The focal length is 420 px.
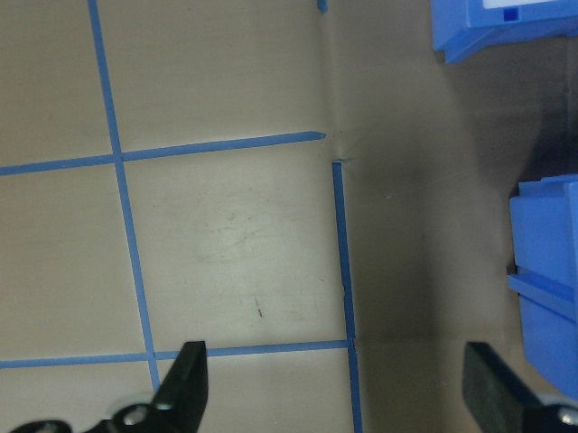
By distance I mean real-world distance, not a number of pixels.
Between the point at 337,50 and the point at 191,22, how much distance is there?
0.15 meters

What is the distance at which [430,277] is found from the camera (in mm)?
457

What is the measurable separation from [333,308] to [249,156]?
0.19 metres

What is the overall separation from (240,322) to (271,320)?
3.6cm

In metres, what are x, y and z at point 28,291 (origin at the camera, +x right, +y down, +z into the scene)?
(-0.316, 0.090, 0.499)

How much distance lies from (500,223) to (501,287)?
0.07m

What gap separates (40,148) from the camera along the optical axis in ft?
1.54

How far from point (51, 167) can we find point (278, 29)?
0.967 ft

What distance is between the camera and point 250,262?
47.1 centimetres

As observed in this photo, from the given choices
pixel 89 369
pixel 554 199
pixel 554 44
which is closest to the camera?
pixel 554 199

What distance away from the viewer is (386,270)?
460 mm

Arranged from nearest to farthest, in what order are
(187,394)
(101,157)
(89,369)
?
(187,394)
(101,157)
(89,369)

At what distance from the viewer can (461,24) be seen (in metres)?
0.30

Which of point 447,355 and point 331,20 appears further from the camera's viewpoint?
point 447,355

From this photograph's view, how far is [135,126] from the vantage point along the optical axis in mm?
456

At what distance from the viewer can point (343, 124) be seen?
0.44 m

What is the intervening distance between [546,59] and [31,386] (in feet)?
2.28

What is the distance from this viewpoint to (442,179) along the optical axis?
0.44 m

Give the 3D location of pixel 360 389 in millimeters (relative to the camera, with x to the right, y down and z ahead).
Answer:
(79, 201, 486)

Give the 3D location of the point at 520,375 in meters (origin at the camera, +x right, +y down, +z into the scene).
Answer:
(0.254, 0.177, 0.465)

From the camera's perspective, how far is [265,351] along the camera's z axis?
48.7 centimetres

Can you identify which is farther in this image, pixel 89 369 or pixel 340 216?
pixel 89 369
